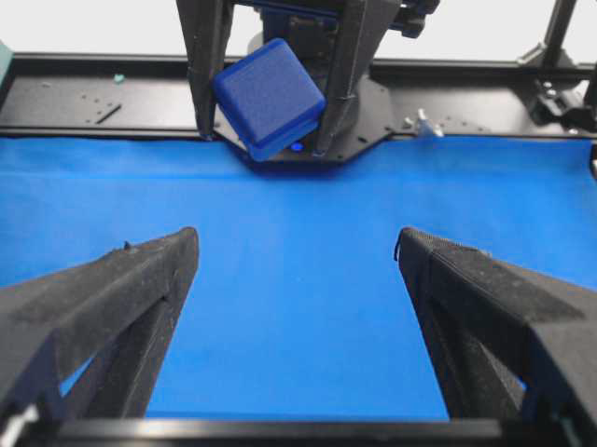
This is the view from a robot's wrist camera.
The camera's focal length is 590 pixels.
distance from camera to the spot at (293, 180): 0.610 m
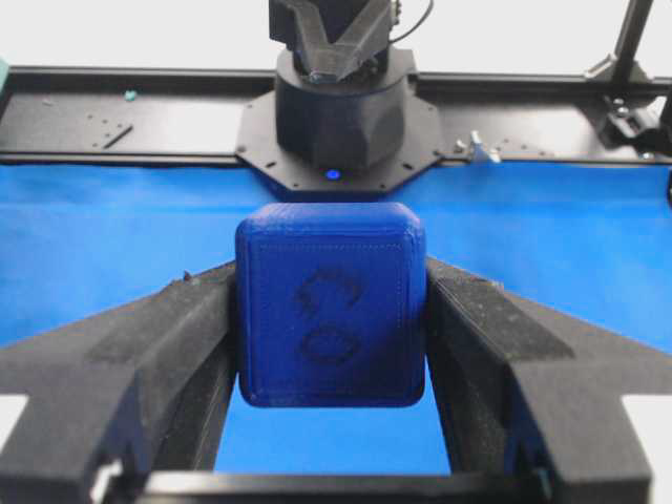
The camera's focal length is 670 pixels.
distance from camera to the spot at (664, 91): 0.751 m
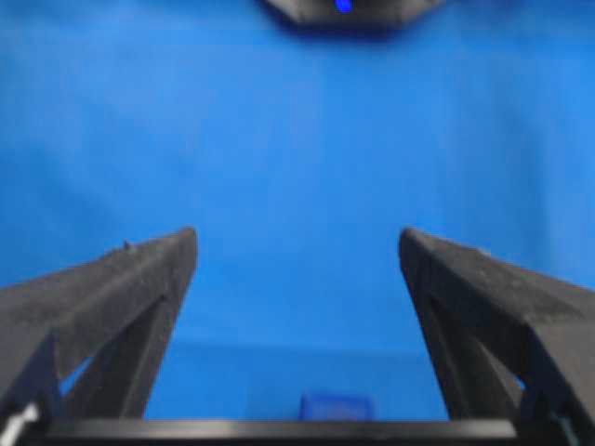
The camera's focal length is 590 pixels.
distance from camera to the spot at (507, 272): 0.117 m
